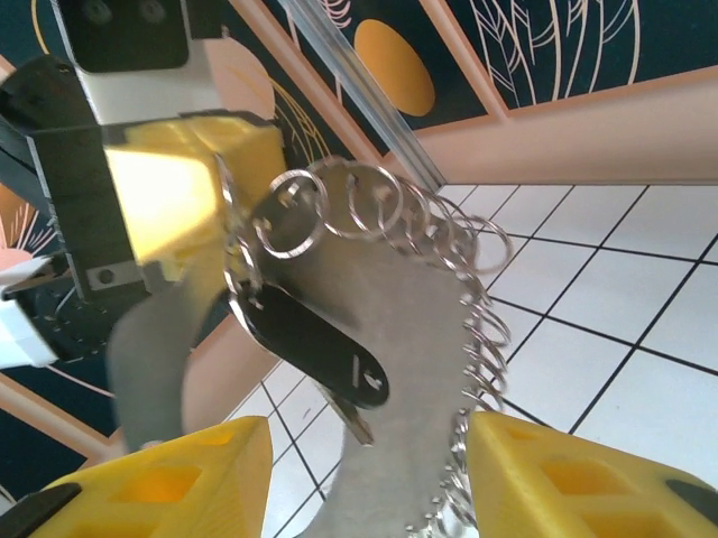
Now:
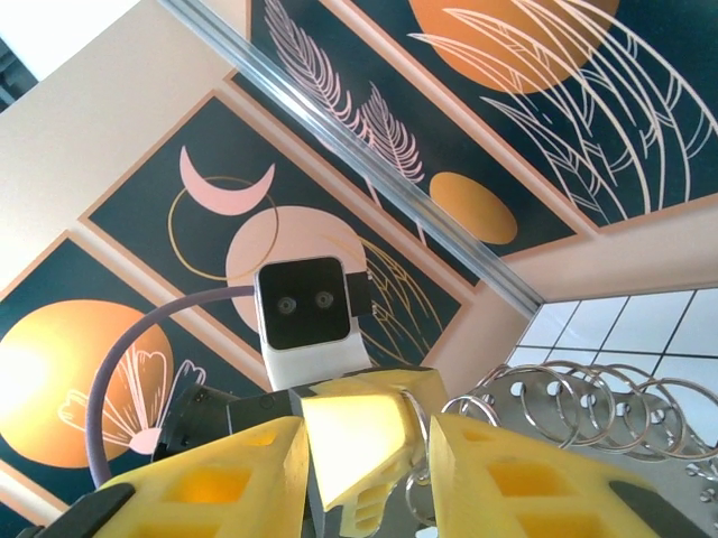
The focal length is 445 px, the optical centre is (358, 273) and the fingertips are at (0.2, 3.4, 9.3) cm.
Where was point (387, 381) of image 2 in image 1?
[209, 137]
